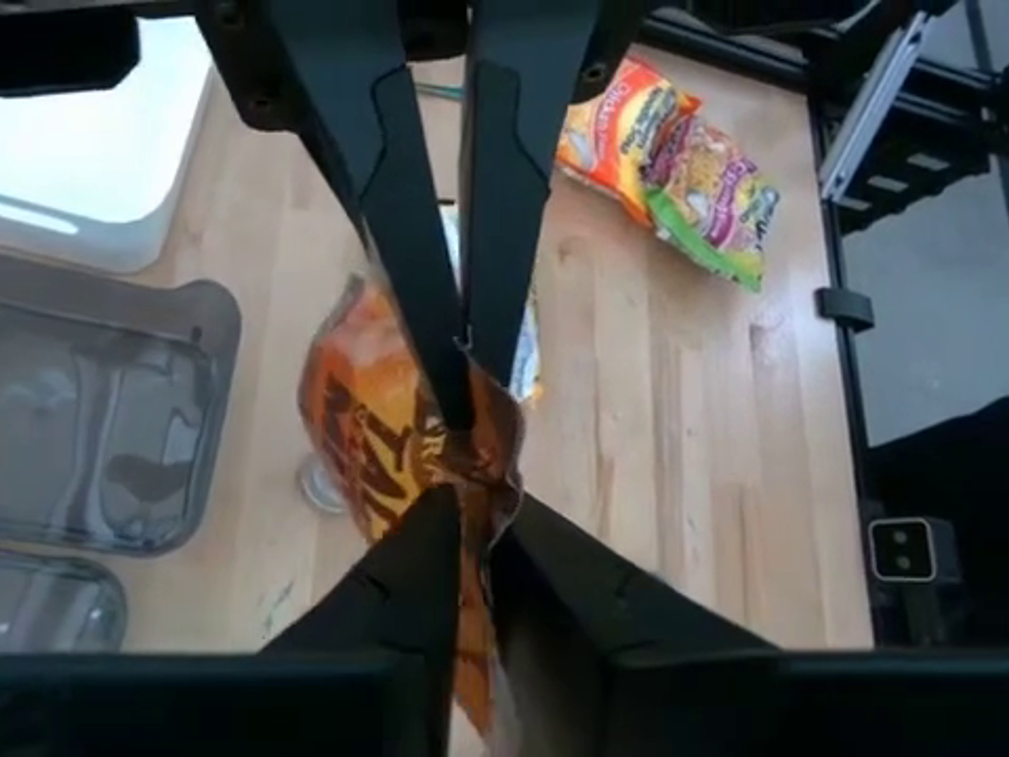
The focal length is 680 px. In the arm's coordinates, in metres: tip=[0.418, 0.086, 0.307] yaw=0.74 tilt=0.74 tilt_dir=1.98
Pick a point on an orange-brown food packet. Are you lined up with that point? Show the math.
Orange-brown food packet: pixel (389, 432)
Spot straight below the gripper: (467, 504)
Offset right in the picture ~ -0.009 m
Offset up in the picture ~ 0.015 m
Picture right, in the arm's axes = (cos(yaw), sin(yaw)) = (cos(0.74), sin(0.74)) = (0.738, 0.674)
Picture up, in the arm's axes = (-sin(yaw), cos(yaw)) = (-0.674, 0.738)
Move = offset right * picture right + offset up * picture up = -0.009 * (0.738, 0.674) + 0.015 * (-0.674, 0.738) = (-0.017, 0.005) m
Target = tip + move = (0.418, 0.086) + (-0.017, 0.005) = (0.401, 0.091) m
Distance to move = sqrt((-0.017)**2 + 0.005**2) = 0.018 m
Lined up (within 0.02 m)? 0.018 < 0.02, so yes
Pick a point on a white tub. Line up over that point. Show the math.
White tub: pixel (43, 127)
Spot straight below the gripper: (467, 504)
Offset right in the picture ~ -0.149 m
Offset up in the picture ~ 0.247 m
Picture right, in the arm's axes = (cos(yaw), sin(yaw)) = (cos(0.74), sin(0.74)) = (0.738, 0.674)
Picture up, in the arm's axes = (-sin(yaw), cos(yaw)) = (-0.674, 0.738)
Move = offset right * picture right + offset up * picture up = -0.149 * (0.738, 0.674) + 0.247 * (-0.674, 0.738) = (-0.276, 0.082) m
Target = tip + move = (0.418, 0.086) + (-0.276, 0.082) = (0.142, 0.168) m
Distance to move = sqrt((-0.276)**2 + 0.082**2) = 0.288 m
Lined up already (within 0.02 m)? 0.288 >= 0.02, so no
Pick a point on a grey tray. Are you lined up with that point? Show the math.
Grey tray: pixel (22, 421)
Spot straight below the gripper: (467, 504)
Offset right in the picture ~ -0.143 m
Offset up in the picture ~ 0.089 m
Picture right, in the arm's axes = (cos(yaw), sin(yaw)) = (cos(0.74), sin(0.74)) = (0.738, 0.674)
Picture up, in the arm's axes = (-sin(yaw), cos(yaw)) = (-0.674, 0.738)
Move = offset right * picture right + offset up * picture up = -0.143 * (0.738, 0.674) + 0.089 * (-0.674, 0.738) = (-0.166, -0.031) m
Target = tip + move = (0.418, 0.086) + (-0.166, -0.031) = (0.252, 0.055) m
Distance to move = sqrt((-0.166)**2 + (-0.031)**2) = 0.169 m
Lined up (within 0.02 m)? 0.169 >= 0.02, so no
